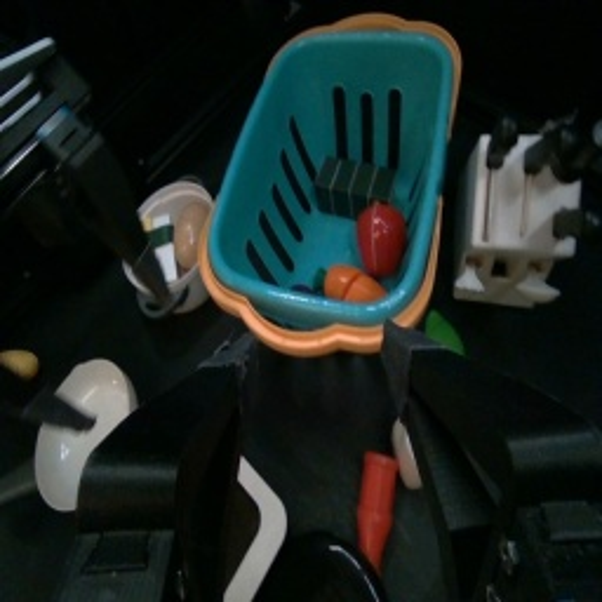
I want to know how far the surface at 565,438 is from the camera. 0.073 meters
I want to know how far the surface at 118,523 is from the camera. 0.070 meters
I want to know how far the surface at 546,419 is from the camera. 0.077 meters
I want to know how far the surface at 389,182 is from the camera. 0.404 meters
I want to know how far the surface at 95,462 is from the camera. 0.072 meters
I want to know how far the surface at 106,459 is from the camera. 0.073 meters
